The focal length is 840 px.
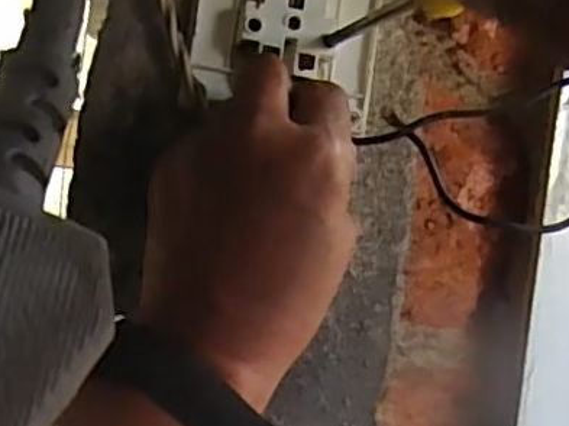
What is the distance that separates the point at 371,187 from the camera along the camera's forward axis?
0.397m

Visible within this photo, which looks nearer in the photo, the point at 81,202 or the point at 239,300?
the point at 239,300

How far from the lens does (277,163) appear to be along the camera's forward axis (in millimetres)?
293

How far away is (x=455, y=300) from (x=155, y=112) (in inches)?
6.96

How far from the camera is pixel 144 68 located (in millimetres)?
370

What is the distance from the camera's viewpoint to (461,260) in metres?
0.425

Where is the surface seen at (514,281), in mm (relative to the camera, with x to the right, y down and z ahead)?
(118, 35, 430)

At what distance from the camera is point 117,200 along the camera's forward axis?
1.199 ft

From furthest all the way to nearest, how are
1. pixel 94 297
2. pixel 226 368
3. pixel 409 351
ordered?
pixel 409 351 → pixel 226 368 → pixel 94 297

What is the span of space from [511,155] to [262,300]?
0.660ft

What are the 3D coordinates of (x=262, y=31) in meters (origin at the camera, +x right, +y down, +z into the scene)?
(-0.009, -0.079, 0.369)

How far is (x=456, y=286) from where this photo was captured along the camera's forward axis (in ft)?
1.391

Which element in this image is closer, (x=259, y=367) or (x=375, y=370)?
(x=259, y=367)

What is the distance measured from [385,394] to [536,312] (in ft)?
0.281

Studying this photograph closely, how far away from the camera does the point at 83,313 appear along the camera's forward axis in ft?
0.294

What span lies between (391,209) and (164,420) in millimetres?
174

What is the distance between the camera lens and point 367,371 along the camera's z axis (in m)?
0.394

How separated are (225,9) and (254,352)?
0.542 ft

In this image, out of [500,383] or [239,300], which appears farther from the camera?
[500,383]

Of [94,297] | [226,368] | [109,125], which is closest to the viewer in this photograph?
[94,297]

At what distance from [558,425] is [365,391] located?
0.104m

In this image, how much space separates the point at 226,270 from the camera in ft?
0.957

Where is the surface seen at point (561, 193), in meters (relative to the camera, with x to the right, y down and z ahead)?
(0.138, -0.010, 0.420)
